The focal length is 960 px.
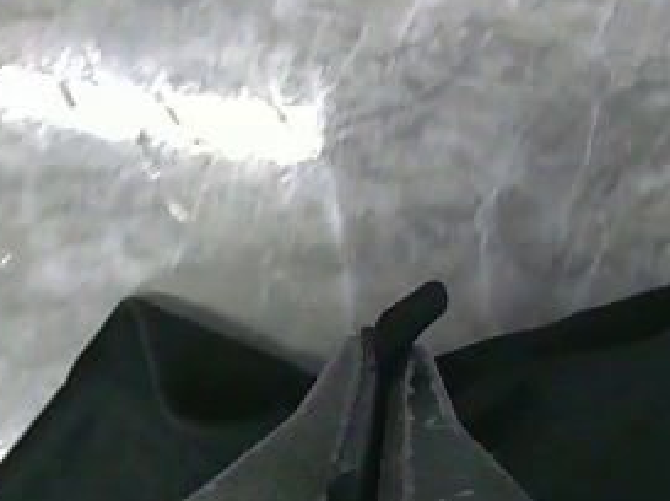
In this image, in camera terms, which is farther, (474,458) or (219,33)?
(219,33)

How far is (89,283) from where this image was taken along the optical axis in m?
0.23

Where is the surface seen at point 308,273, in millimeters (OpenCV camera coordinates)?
(-6, 5, 223)

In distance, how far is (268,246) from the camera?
8.78 inches

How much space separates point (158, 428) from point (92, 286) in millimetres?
36

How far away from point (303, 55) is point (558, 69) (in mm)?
58

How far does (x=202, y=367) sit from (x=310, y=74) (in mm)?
71

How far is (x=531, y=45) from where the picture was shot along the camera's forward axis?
0.21 metres

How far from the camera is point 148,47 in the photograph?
220mm

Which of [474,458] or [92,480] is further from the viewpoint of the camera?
[92,480]

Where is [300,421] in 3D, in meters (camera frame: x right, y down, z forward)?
(-0.004, 0.019, 0.109)

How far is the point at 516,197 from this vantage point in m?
0.22

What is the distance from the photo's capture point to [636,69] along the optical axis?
0.703ft

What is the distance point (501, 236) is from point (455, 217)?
0.01m

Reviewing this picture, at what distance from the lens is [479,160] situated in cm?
21.8

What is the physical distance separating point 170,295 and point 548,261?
0.287ft

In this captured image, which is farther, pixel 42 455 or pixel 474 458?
pixel 42 455

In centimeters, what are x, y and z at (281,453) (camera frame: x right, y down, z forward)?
(-0.5, 2.1, 9.9)

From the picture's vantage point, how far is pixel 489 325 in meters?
0.22

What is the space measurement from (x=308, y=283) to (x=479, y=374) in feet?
0.15

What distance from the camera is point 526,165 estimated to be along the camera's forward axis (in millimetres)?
218
